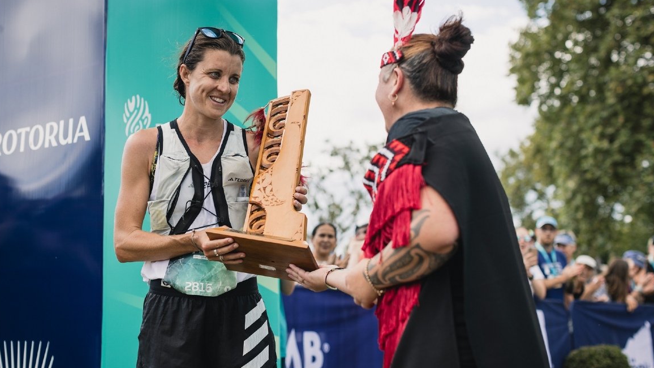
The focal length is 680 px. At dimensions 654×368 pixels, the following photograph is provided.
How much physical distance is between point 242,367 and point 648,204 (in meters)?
17.0

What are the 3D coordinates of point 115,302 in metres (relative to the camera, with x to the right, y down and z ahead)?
(-1.19, 0.66, 3.83)

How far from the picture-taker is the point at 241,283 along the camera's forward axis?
3046 millimetres

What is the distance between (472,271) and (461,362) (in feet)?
1.01

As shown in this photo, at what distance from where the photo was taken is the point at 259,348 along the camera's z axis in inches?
118

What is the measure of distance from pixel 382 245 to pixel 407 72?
0.64m

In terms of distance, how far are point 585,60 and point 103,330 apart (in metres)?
17.4

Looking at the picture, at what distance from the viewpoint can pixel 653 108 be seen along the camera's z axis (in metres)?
17.3

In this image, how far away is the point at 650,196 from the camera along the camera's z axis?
17.5m

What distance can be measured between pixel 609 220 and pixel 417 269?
18389 mm

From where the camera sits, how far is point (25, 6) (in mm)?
4464

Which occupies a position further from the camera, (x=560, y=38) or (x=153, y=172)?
(x=560, y=38)

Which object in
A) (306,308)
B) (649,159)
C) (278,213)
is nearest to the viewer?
(278,213)

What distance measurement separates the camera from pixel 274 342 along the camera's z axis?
10.3ft

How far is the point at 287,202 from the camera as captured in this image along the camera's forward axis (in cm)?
286

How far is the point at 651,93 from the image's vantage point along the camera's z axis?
17173mm

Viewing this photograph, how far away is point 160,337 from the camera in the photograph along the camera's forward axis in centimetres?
285

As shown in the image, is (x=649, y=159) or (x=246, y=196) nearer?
(x=246, y=196)

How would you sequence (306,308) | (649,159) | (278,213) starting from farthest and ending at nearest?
(649,159) → (306,308) → (278,213)

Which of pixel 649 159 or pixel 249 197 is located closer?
pixel 249 197

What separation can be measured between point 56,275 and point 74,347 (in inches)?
17.8

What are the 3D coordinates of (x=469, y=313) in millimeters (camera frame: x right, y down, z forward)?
(468, 426, 2223)

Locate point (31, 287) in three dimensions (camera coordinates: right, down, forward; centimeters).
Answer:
(-182, 64, 422)
